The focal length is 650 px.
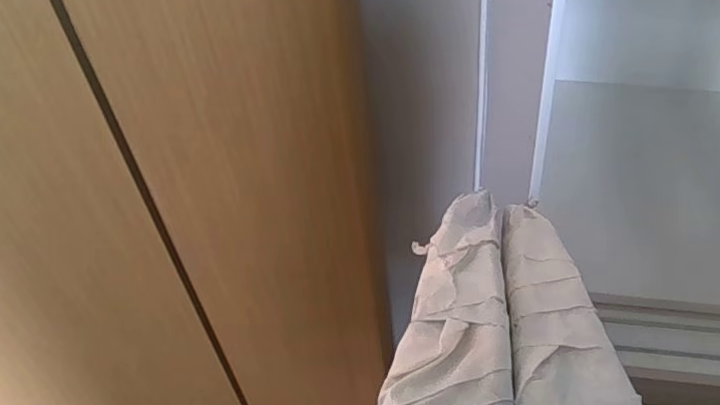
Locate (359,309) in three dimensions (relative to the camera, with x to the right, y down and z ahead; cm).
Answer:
(0.0, 8.8, 53.5)

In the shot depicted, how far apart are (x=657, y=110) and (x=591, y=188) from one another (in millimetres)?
209

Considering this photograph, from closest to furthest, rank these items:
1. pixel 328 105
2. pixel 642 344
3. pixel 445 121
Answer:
1. pixel 328 105
2. pixel 445 121
3. pixel 642 344

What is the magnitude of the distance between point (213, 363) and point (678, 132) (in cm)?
78.4

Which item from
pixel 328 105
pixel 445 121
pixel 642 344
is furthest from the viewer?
pixel 642 344

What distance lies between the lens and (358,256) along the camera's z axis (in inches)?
19.13

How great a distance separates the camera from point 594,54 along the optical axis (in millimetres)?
1053

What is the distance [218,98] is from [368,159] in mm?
98

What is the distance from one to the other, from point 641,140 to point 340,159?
0.737 m

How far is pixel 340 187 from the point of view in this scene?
44.1 cm

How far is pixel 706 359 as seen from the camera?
74.7 cm

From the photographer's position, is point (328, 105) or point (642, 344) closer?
point (328, 105)

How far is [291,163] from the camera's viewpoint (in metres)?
0.433

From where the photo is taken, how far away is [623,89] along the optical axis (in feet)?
3.514

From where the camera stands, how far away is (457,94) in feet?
1.672

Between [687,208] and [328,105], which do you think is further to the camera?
[687,208]

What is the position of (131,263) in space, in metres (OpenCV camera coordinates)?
(-0.179, 0.049, 0.539)

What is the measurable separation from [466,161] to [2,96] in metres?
0.340

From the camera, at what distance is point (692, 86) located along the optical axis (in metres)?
1.061

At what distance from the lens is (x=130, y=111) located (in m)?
0.427

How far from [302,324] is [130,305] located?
150 mm

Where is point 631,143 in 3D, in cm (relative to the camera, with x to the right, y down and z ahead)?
(42.6, -9.2, 99.7)

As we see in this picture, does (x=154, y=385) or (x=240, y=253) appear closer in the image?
(x=240, y=253)
